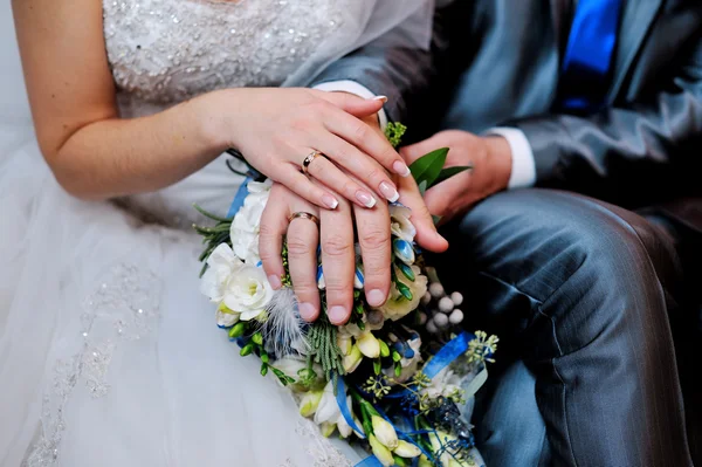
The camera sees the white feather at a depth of 28.0 inches.
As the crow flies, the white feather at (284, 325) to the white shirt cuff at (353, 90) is 10.4 inches.
